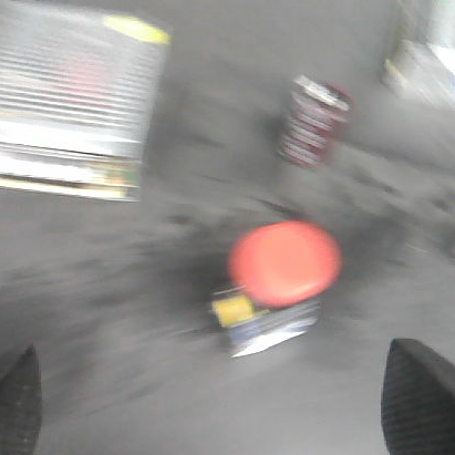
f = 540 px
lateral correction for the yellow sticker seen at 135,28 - left
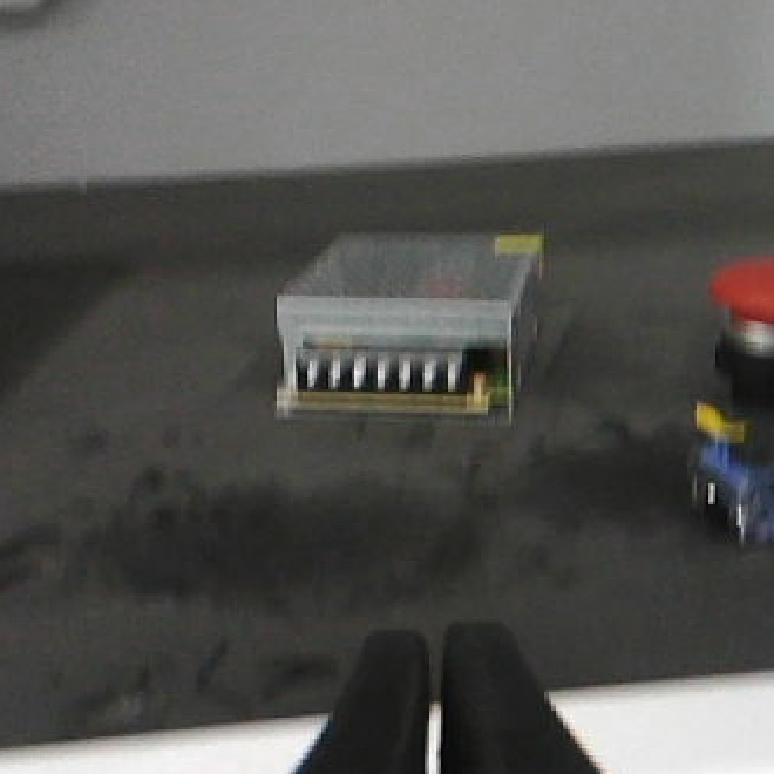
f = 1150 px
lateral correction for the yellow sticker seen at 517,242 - right
